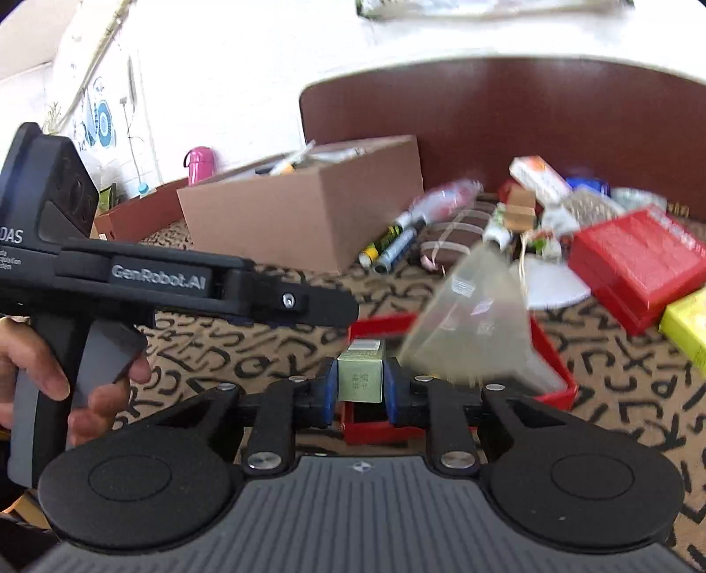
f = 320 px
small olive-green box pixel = (360, 375)
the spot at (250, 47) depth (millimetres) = 553
